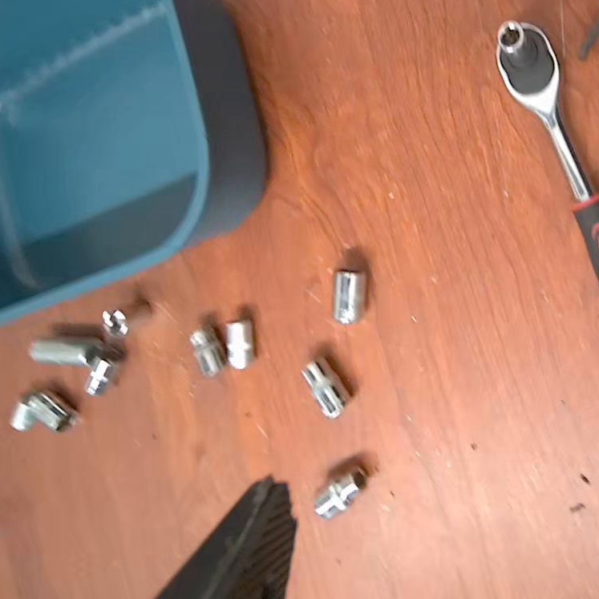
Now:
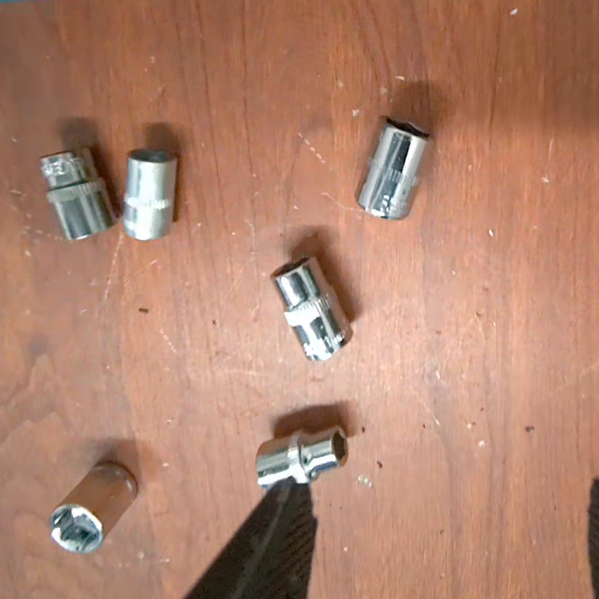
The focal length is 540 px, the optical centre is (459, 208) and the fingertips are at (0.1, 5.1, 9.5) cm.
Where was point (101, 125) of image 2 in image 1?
[218, 313]
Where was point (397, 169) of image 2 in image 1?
[347, 293]
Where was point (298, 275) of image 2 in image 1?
[310, 367]
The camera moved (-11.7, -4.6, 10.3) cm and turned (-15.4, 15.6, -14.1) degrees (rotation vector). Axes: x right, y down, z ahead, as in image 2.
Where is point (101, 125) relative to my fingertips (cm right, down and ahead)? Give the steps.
In image 1: (218, 313)
Lens distortion: small
With the camera's turn undone = (218, 313) rotated by (15.4, -15.6, 14.1) degrees = (9, 79)
Parallax in x = 9 - 101 = -92 px
Pixels from centre = 9 - 459 = -450 px
Depth = (focal length * move right - pixels from centre * move ahead) / parallax = (540 * (-11.7) - (-450) * 10.3) / (-92) = (-6318 - (-4635)) / (-92) = -1683 / (-92) = 18.3 cm
Right of the camera ~ -12.1 cm
Down from the camera ~ -2.6 cm
From the fingertips = (right, down, depth) - fingertips = (-12.1, -2.6, 18.3) - (0.1, 5.1, 9.5) = (-12.2, -7.7, 8.8) cm
Would closing now pinch that exact spot? no
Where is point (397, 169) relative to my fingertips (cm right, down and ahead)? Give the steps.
In image 1: (347, 293)
Lens distortion: small
With the camera's turn undone = (347, 293) rotated by (15.4, -15.6, 14.1) degrees = (179, 96)
Parallax in x = 179 - 397 = -218 px
Pixels from centre = 179 - 459 = -280 px
Depth = (focal length * move right - pixels from centre * move ahead) / parallax = (540 * (-11.7) - (-280) * 10.3) / (-218) = (-6318 - (-2884)) / (-218) = -3434 / (-218) = 15.8 cm
Right of the camera = (x - centre x) * depth / focal length = (397 - 459) * 15.8 / 540 = -1.8 cm
Down from the camera = (y - centre y) * depth / focal length = (169 - 208) * 15.8 / 540 = -1.1 cm
From the fingertips = (right, down, depth) - fingertips = (-1.8, -1.1, 15.8) - (0.1, 5.1, 9.5) = (-1.9, -6.2, 6.3) cm
Would closing now pinch that exact spot? no
